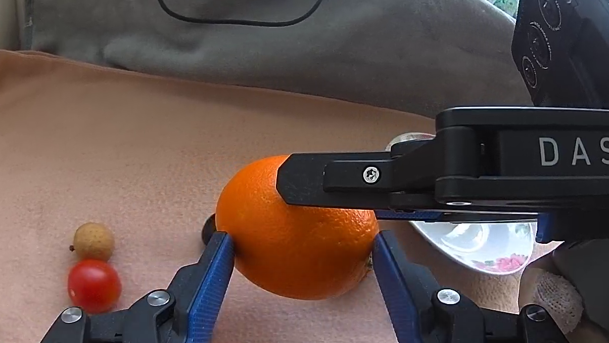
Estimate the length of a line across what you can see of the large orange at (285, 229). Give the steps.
Real size ≈ 7.1 cm
Edges: (223, 190), (362, 278)
Size in the image = sqrt((362 - 223)^2 + (278 - 190)^2) = 165 px
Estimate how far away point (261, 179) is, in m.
0.128
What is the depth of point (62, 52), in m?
0.257
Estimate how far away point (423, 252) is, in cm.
23.9
